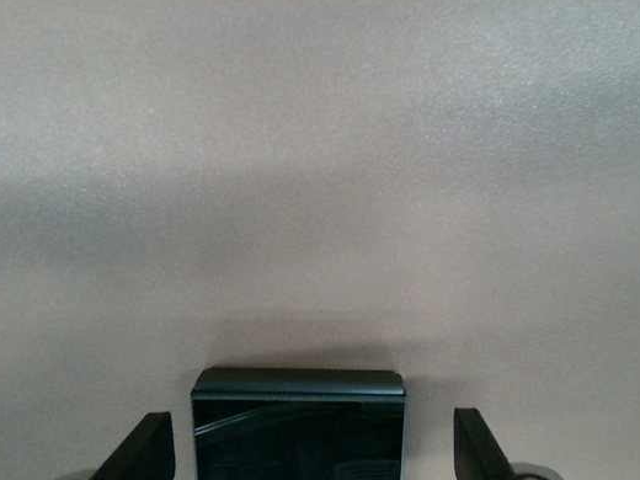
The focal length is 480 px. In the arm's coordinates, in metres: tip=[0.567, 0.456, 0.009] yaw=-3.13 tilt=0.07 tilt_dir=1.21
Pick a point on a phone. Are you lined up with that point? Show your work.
Phone: at (299, 452)
Where the gripper would land: (313, 419)
Error right in the picture ≈ -0.004 m
Error up in the picture ≈ -0.010 m
Picture right, in the arm's axes = (cos(yaw), sin(yaw)) = (cos(-3.13), sin(-3.13)) = (-1.000, -0.012)
Picture up, in the arm's axes = (-sin(yaw), cos(yaw)) = (0.012, -1.000)
Move = error right × picture right + error up × picture up = -0.004 × (-1.000, -0.012) + (-0.010) × (0.012, -1.000) = (0.004, 0.010) m
Goal = tip + move = (0.567, 0.456) + (0.004, 0.010) = (0.571, 0.466) m
Distance to move = √(0.004² + 0.010²) = 0.011 m
Lined up (within 0.02 m)? 0.011 < 0.02, so yes
